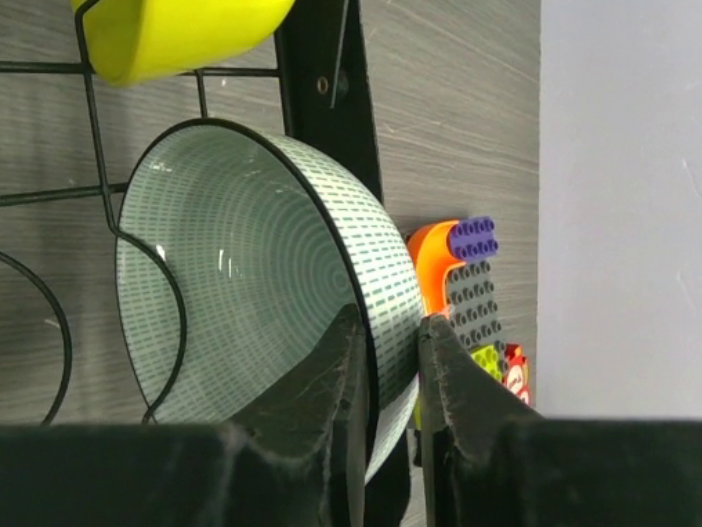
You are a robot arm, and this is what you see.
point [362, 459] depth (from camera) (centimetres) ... 10.3
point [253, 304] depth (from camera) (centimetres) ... 20.0
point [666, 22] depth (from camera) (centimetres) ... 52.1
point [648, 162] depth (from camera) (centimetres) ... 53.6
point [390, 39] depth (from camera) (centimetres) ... 40.0
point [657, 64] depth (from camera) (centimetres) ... 52.8
